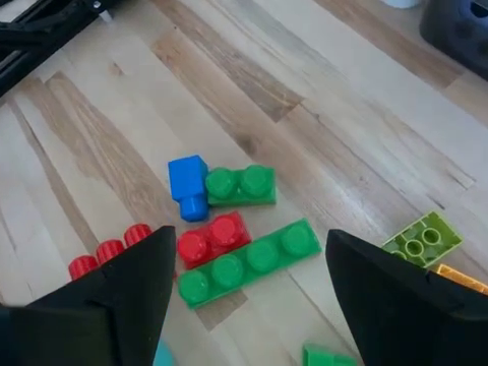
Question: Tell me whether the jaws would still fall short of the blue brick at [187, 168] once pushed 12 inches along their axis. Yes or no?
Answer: no

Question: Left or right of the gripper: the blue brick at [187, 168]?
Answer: left

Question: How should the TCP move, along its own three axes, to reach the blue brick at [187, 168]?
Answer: left by 1.7 inches, down by 1.5 inches and forward by 7.9 inches

